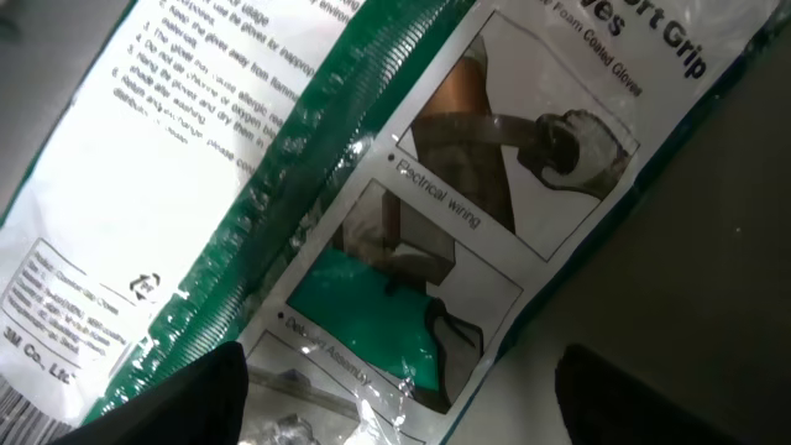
Query: How close are the fingertips to the long green package, distance-wise?
Result: 51 millimeters
Query: how far left-right is the white barcode label at (26, 424) relative to the hand
Result: left 95 millimeters
Query: up or down in the picture so the gripper points at the white barcode label at (26, 424)
Result: down
